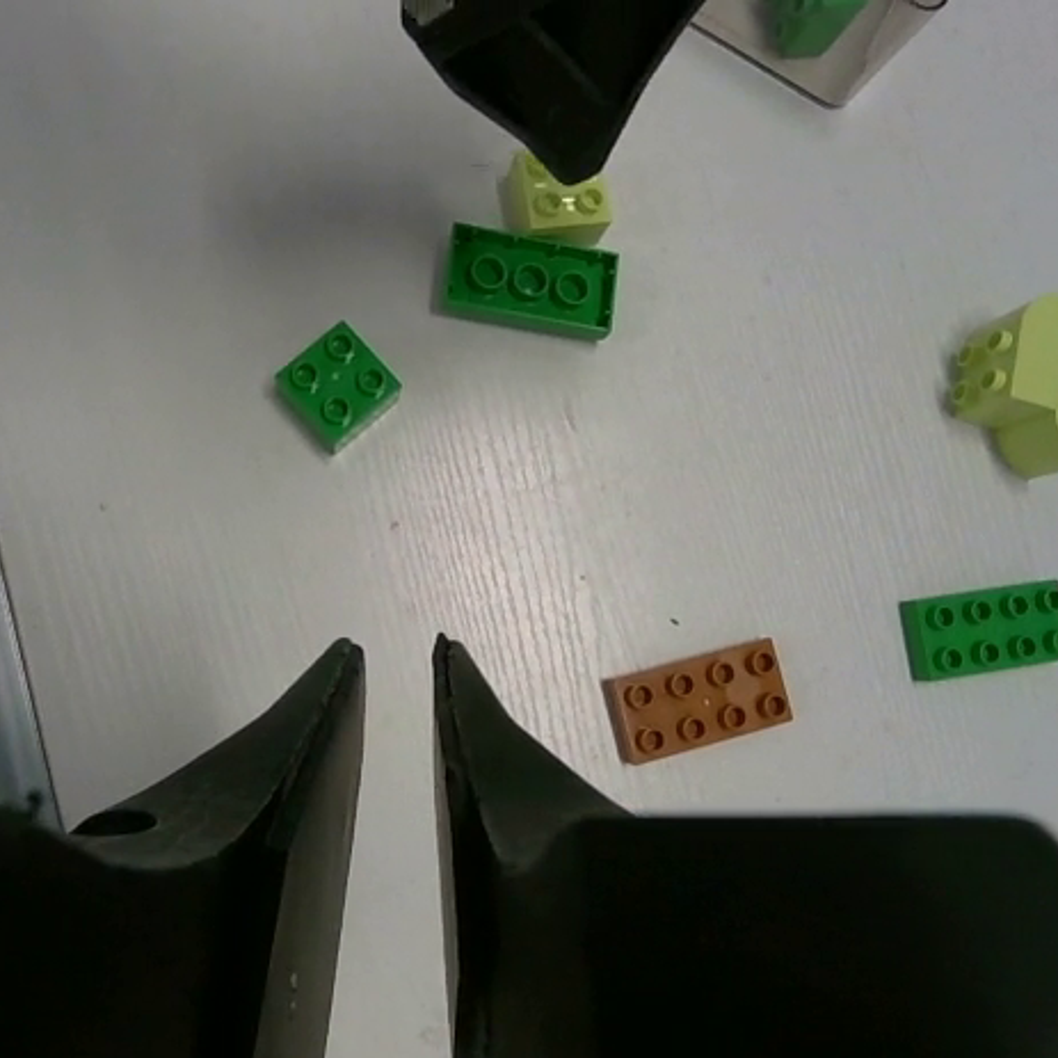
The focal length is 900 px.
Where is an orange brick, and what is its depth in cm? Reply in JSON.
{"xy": [679, 707], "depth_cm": 32.3}
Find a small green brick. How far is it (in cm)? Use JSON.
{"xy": [334, 387], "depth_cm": 31.1}
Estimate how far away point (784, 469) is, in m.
0.348
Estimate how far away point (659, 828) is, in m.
0.034
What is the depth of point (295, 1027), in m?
0.079
